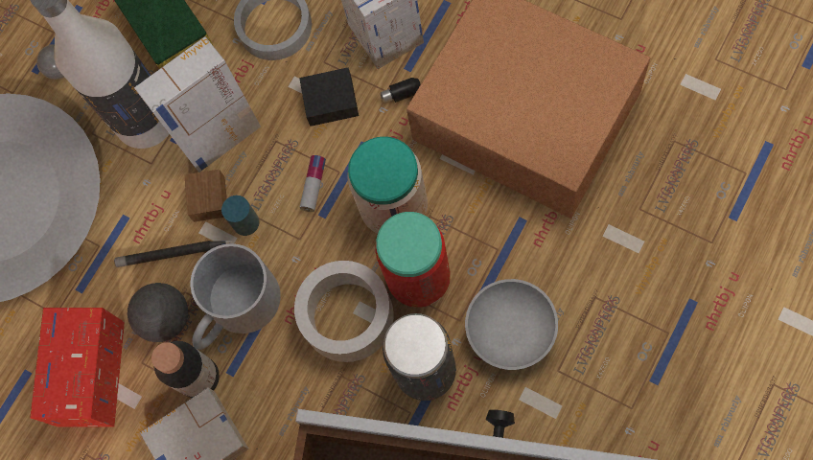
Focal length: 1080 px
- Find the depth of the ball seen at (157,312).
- 1.18 metres
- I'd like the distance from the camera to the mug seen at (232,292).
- 1.24 metres
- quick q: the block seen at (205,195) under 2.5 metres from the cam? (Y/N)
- Y
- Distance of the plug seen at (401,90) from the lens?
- 1.28 metres
